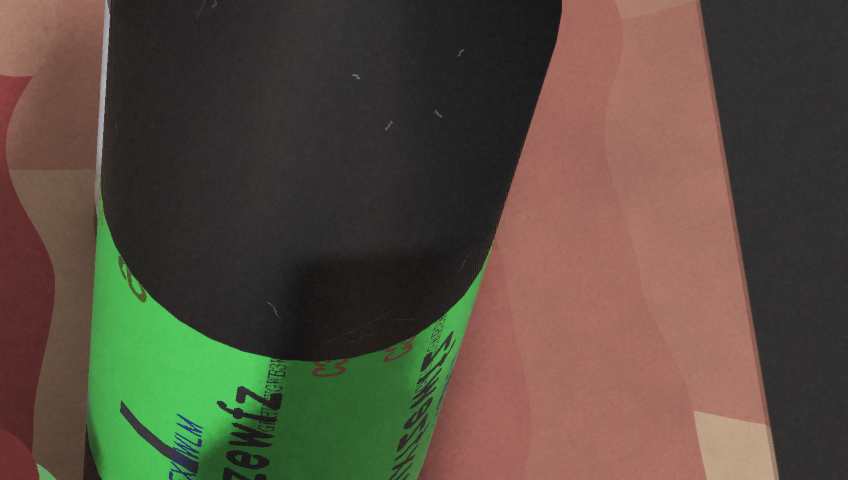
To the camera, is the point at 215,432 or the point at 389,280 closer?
the point at 389,280

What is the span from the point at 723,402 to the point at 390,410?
0.581ft

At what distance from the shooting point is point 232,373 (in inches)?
22.11

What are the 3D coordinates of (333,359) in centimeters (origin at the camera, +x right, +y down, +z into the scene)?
(-1.9, 2.5, 55.4)

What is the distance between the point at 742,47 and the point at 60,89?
0.862 meters

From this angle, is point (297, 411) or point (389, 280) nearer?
point (389, 280)

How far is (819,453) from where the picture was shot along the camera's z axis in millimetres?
1436

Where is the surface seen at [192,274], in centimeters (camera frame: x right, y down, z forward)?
(-4.7, 0.7, 53.5)

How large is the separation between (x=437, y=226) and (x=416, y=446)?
123 millimetres

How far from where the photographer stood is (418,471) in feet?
2.163

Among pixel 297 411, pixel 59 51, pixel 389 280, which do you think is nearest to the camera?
pixel 389 280

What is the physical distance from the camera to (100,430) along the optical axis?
0.639 meters

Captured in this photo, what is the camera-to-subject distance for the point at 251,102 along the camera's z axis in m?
0.481

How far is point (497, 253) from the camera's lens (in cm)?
75.4

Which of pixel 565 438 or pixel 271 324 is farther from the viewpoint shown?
pixel 565 438

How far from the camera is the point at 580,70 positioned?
79.1cm

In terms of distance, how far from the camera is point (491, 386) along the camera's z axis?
73.2 cm

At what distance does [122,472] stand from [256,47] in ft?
0.626

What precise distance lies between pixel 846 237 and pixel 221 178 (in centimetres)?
105.0

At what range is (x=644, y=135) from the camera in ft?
2.566

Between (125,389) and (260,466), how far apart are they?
0.036 meters

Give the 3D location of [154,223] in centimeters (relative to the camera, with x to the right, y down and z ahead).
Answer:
(-5.5, -0.3, 53.1)

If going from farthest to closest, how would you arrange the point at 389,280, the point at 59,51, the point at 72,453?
the point at 59,51 > the point at 72,453 > the point at 389,280
